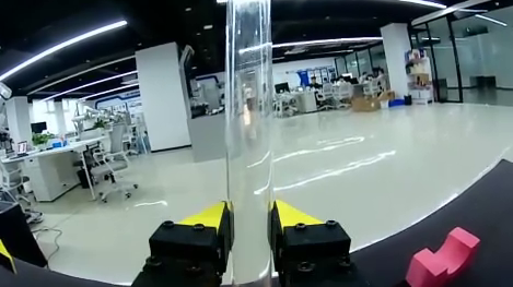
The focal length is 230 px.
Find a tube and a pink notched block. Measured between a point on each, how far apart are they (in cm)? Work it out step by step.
Tube: pixel (247, 83), depth ≈ 9.6 cm
Pink notched block: pixel (422, 277), depth ≈ 13.7 cm
Difference across the image ≈ 23.2 cm
Depth difference = 13.7 - 9.6 = 4.1 cm
Straight-line distance = √(difference across the image² + depth difference²) = √(23.2² + 4.1²) = 23.6 cm
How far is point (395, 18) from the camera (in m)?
4.717
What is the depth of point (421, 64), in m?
4.531
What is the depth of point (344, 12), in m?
4.513
